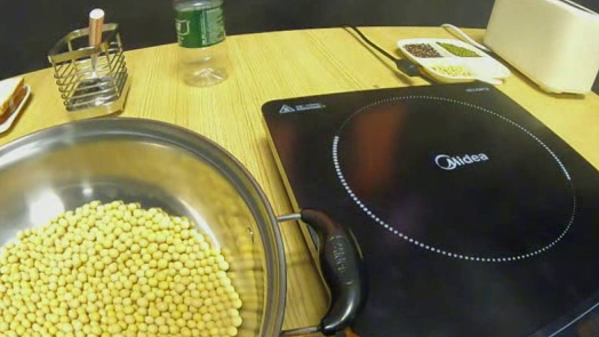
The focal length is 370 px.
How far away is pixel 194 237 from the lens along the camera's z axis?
0.798 ft

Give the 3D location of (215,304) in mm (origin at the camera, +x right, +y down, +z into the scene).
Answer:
(-52, 94, 206)

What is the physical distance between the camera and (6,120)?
1.216ft

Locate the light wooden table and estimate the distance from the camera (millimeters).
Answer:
(272, 69), 506 millimeters

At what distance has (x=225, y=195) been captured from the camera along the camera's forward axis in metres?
0.226

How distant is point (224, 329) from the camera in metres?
0.192

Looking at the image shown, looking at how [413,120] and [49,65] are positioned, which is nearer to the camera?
[413,120]

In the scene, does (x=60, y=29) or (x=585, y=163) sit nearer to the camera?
(x=585, y=163)

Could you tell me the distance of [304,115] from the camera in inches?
12.10

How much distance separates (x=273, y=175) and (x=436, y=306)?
0.196m

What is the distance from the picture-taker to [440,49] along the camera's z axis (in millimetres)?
525

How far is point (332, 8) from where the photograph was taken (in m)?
0.697

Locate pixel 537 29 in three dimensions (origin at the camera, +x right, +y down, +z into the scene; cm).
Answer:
(35.4, -23.9, 42.6)

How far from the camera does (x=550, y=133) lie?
0.947 feet

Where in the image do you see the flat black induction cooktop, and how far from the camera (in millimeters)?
(468,229), 207 millimeters

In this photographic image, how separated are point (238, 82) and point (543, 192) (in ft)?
1.279

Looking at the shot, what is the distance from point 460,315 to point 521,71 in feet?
1.624

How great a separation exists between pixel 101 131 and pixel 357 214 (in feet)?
0.677

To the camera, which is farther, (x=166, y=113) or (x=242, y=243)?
(x=166, y=113)
